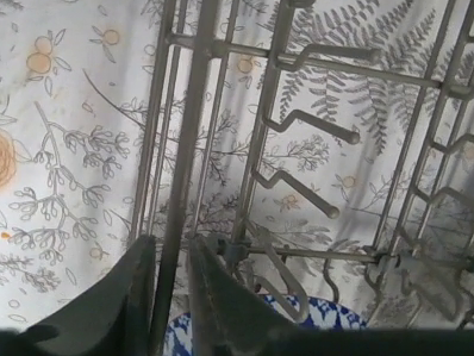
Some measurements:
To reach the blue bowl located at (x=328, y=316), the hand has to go right.
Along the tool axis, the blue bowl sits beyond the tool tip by 0.01 meters.
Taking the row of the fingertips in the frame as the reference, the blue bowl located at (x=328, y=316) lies below it.
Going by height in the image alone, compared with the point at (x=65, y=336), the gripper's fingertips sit higher.
